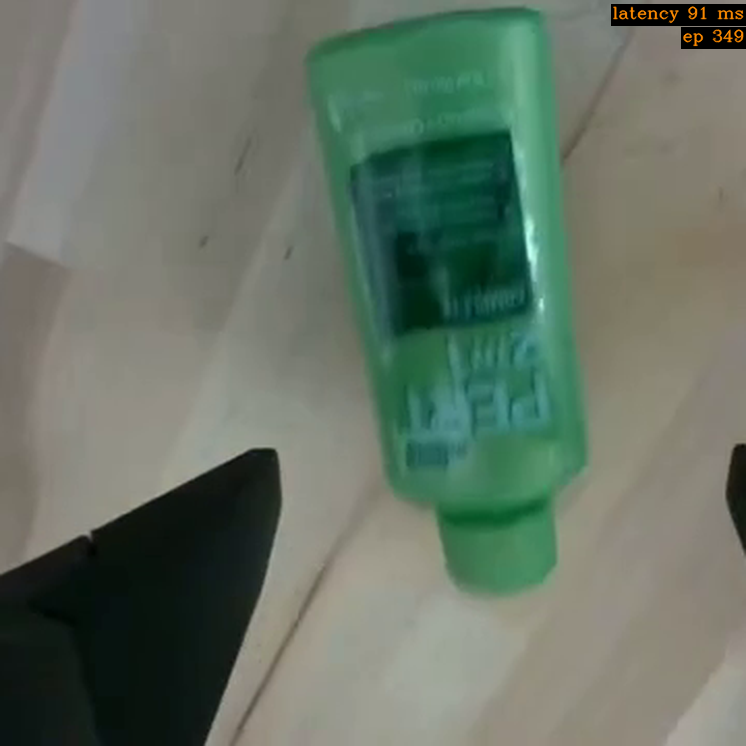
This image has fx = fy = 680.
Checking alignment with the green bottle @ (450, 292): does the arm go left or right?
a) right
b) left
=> b
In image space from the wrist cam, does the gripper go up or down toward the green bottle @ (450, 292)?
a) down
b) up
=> b
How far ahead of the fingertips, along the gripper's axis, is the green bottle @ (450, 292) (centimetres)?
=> 0.8 cm
